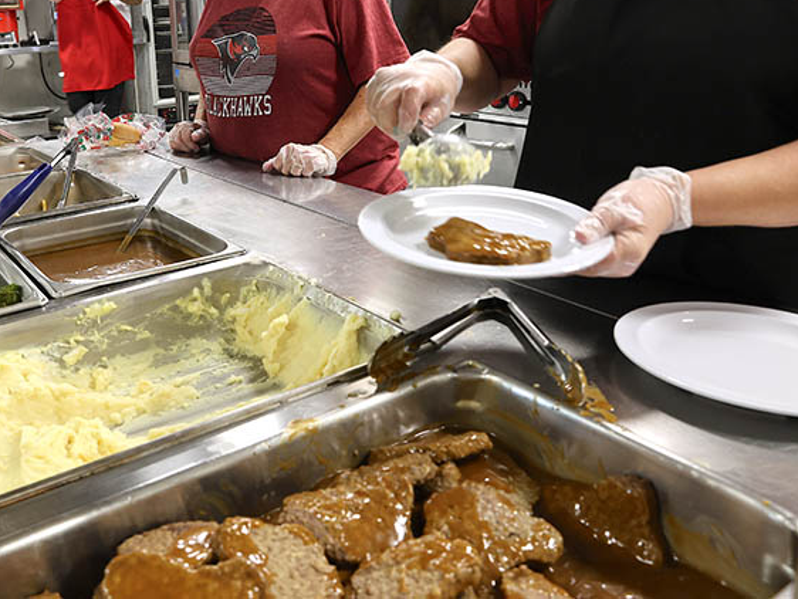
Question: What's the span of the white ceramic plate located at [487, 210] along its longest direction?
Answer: ~20.9 cm

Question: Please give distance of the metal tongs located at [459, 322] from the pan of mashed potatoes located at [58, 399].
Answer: ~35.4 cm

